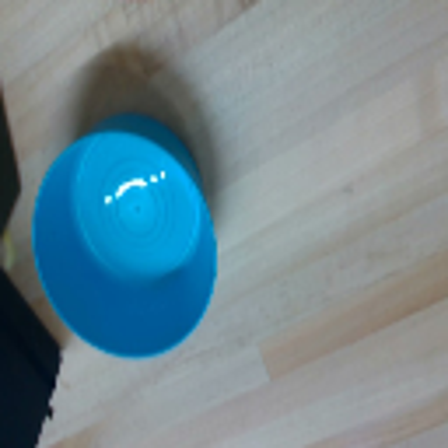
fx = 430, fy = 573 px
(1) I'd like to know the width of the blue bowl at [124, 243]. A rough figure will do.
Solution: 11 centimetres wide.
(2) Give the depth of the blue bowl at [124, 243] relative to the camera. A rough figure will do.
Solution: 31 centimetres from the camera.
